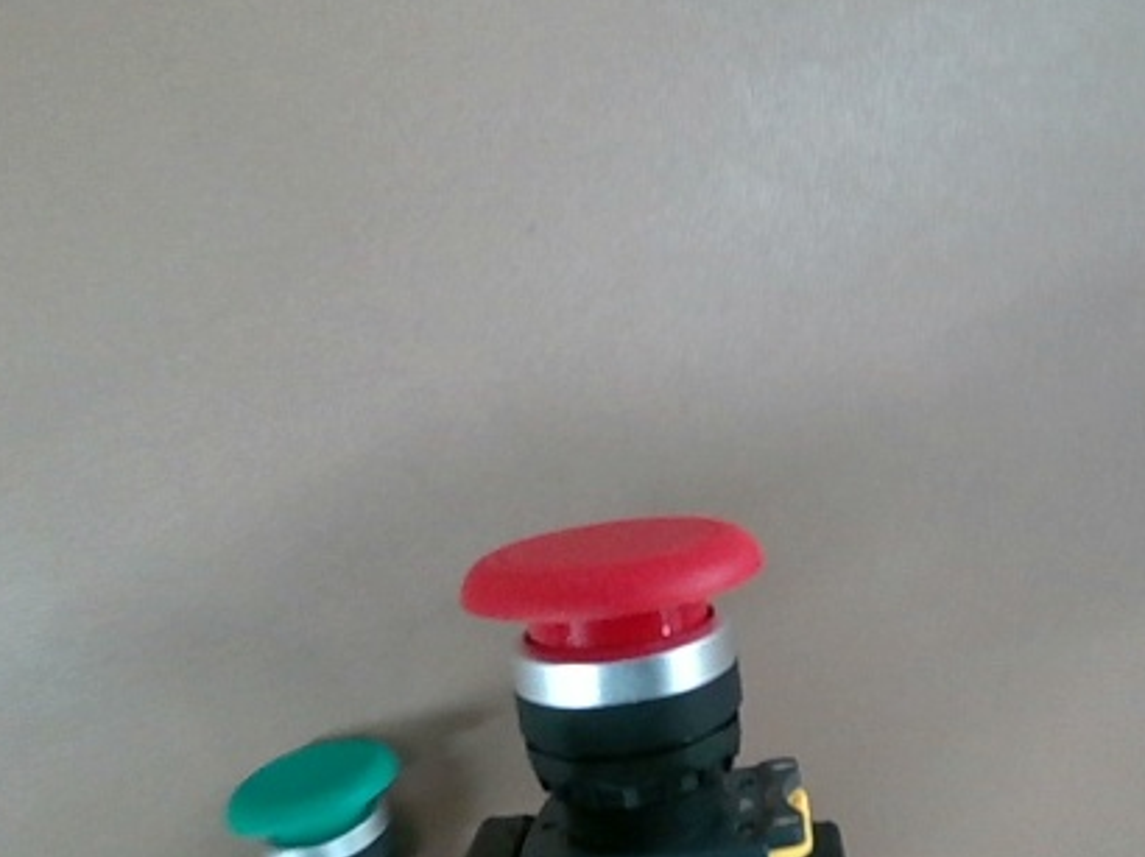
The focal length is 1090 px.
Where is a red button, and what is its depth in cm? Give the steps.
Location: (626, 587)
Opposite edges: (469, 611), (756, 570)
Size in the image = sqrt((756 - 469)**2 + (611 - 570)**2) = 290 px
Actual size ~ 3.9 cm
Depth = focal length * actual size / size in the image = 1090 * 3.9 / 290 = 14.7 cm
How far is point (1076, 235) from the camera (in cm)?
25.5
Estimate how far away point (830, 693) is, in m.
0.271
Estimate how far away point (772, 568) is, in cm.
26.6
